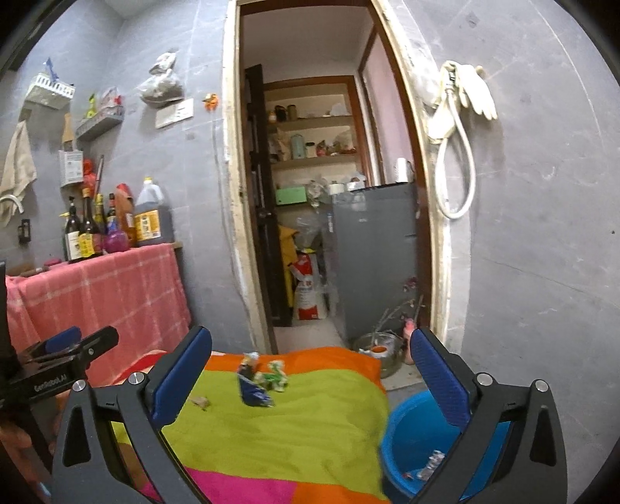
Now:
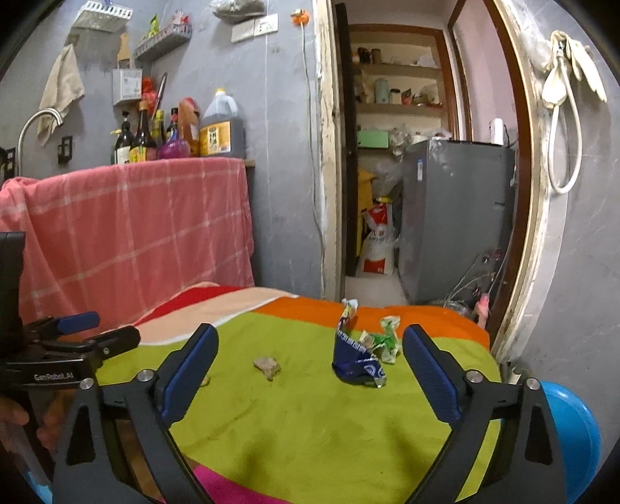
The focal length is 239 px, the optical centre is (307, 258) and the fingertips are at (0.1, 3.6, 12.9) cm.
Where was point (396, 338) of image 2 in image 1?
[282, 374]
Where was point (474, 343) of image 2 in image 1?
[347, 371]
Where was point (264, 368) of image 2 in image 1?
[199, 403]
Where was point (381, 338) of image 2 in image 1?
[269, 376]
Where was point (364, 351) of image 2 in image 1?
[255, 385]
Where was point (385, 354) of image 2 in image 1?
[274, 386]
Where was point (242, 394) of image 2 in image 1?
[187, 419]
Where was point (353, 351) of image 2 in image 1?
[250, 386]
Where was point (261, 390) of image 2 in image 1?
[198, 416]
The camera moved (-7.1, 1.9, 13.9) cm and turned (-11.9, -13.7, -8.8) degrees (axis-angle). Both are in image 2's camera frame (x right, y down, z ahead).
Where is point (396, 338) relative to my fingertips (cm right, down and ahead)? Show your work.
In image 1: (282, 374)
Lens distortion: too large to triangulate
Depth ≈ 23.8 cm
Right of the camera ≈ 9.7 cm
Down from the camera ≈ 8.7 cm
From the fingertips = (right, down, depth) - fingertips = (9.7, 8.7, 23.8) - (0.1, 3.6, 12.9) = (9.6, 5.1, 10.9) cm
Would the fingertips close on that exact spot? no
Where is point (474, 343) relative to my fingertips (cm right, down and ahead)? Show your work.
In image 1: (347, 371)
Lens distortion: too large to triangulate
Depth ≈ 21.9 cm
Right of the camera ≈ 19.8 cm
Down from the camera ≈ 10.1 cm
From the fingertips = (right, down, depth) - fingertips = (19.8, 10.1, 21.9) - (0.1, 3.6, 12.9) = (19.7, 6.5, 9.0) cm
Would the fingertips close on that exact spot? no
